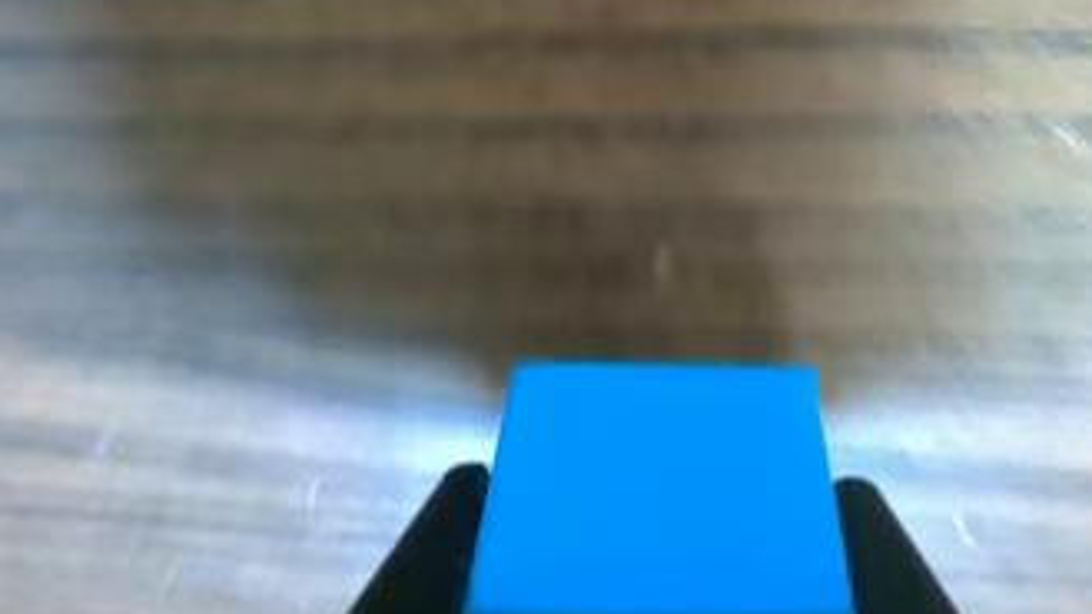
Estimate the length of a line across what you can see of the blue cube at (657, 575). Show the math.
Actual size ≈ 2.5 cm
Endpoints: (472, 575), (848, 575)
Size in pixels = 848 - 472 = 376 px
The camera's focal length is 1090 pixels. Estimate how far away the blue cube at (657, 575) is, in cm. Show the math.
Distance = focal length · actual size / size in pixels = 1090 · 2.5 / 376 = 7.2 cm
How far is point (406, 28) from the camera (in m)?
0.092
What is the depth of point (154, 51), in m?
0.093
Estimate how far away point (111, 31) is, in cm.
9.2
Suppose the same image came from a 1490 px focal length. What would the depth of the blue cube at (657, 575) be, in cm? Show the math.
Distance = focal length · actual size / size in pixels = 1490 · 2.5 / 376 = 9.9 cm
